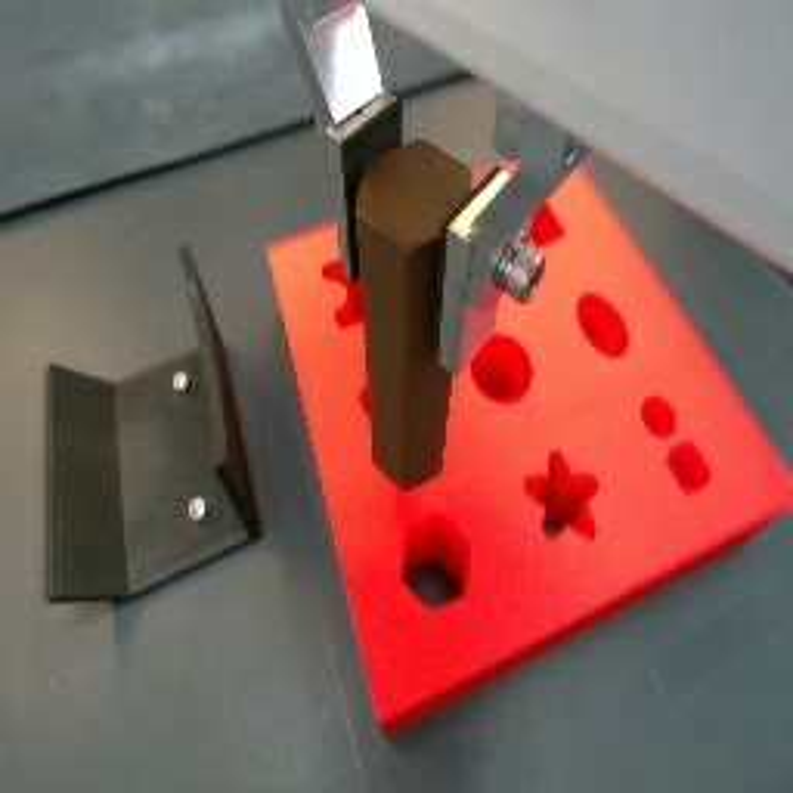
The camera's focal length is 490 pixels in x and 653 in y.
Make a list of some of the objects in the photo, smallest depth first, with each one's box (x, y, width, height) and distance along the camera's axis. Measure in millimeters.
1. red shape sorter board: [266, 173, 527, 558], 254 mm
2. black metal bracket: [46, 251, 214, 350], 298 mm

